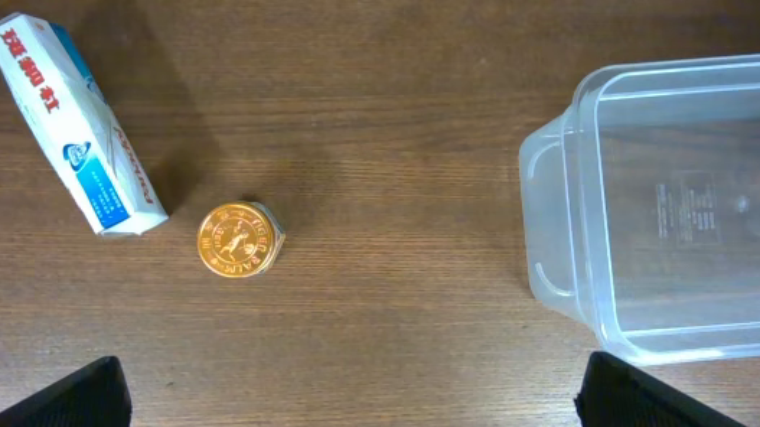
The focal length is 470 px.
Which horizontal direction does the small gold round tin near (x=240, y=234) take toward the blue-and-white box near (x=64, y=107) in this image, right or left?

left

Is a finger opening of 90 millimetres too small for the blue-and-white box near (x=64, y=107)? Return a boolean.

False

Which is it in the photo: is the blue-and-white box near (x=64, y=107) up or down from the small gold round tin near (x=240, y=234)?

up

